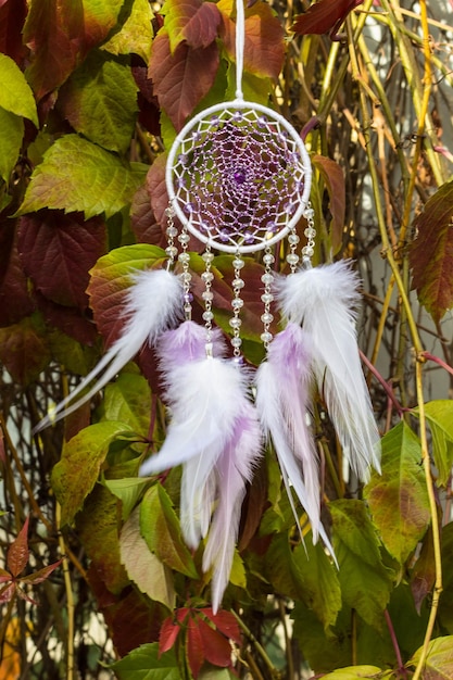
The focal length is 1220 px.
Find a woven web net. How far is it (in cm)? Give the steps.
Pixel: (238, 178)
Edges: (237, 110), (242, 250)
Apparent span = sqrt((242 - 237)^2 + (250 - 110)^2) = 140 px
Physical span ≈ 9.1 cm
Depth = focal length * physical span / apparent span = 1220 * 9.1 / 140 = 79.3 cm
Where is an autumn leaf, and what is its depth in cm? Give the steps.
Pixel: (181, 76)
Edges: (178, 130), (184, 42)
Apparent span = sqrt((184 - 178)^2 + (130 - 42)^2) = 88 px
Physical span ≈ 5.8 cm
Depth = focal length * physical span / apparent span = 1220 * 5.8 / 88 = 80.4 cm
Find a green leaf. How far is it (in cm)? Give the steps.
Pixel: (400, 493)
Edges: (400, 423), (400, 563)
Apparent span = 563 - 423 = 140 px
Physical span ≈ 9.4 cm
Depth = focal length * physical span / apparent span = 1220 * 9.4 / 140 = 81.9 cm
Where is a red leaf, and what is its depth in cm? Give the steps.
Pixel: (335, 196)
Edges: (325, 156), (337, 252)
Apparent span = sqrt((337 - 325)^2 + (252 - 156)^2) = 97 px
Physical span ≈ 6.4 cm
Depth = focal length * physical span / apparent span = 1220 * 6.4 / 97 = 80.5 cm
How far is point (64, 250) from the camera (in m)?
0.864
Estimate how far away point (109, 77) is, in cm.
86.0
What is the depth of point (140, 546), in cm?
83.9
